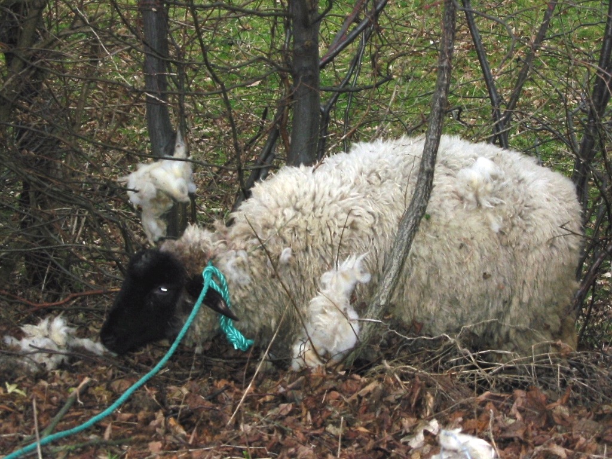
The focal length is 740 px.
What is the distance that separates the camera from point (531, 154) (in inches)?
241

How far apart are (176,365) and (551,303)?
2041mm

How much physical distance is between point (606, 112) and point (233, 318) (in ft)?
9.66

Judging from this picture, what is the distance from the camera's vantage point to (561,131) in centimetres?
635

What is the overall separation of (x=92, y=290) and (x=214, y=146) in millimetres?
1630

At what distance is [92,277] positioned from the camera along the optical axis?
502 centimetres

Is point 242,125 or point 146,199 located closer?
point 146,199

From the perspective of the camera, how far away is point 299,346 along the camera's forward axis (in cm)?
377

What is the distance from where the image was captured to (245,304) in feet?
12.6

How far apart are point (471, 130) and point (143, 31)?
2.68 m

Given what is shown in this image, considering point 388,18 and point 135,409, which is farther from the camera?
point 388,18

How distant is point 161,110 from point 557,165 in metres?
3.65

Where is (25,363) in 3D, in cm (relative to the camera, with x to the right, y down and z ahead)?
(-146, 70, 382)

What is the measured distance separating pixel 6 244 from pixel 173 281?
152 centimetres

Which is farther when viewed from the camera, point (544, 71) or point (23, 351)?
point (544, 71)

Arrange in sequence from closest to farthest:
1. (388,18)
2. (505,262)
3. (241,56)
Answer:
(505,262), (388,18), (241,56)

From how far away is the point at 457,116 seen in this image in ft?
16.6

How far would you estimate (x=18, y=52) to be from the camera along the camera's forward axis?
13.9 ft

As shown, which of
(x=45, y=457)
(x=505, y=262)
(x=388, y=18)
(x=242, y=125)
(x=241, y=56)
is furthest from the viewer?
(x=241, y=56)

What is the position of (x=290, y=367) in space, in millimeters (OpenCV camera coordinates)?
(-81, 710, 3771)

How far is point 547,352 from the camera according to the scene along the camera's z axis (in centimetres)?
387

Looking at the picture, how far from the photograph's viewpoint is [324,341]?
3.55 m

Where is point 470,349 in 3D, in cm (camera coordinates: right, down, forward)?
(89, 65, 398)
